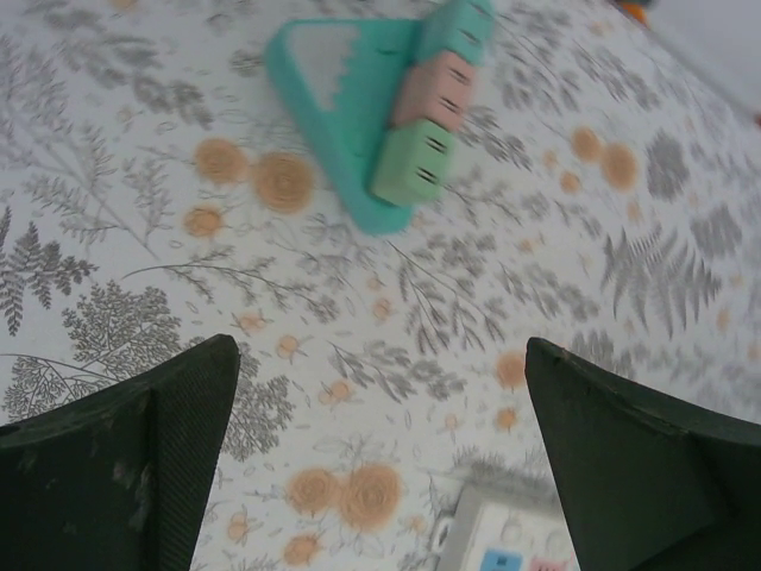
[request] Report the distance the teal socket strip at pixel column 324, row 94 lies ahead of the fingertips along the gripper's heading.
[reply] 6.9 in
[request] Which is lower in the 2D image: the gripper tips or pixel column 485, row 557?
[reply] pixel column 485, row 557
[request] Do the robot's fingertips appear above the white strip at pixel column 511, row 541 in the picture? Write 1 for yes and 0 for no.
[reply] 1
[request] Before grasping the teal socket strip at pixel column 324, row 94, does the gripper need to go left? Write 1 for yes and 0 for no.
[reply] 1
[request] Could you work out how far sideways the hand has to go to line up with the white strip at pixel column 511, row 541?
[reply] right: 3.8 in
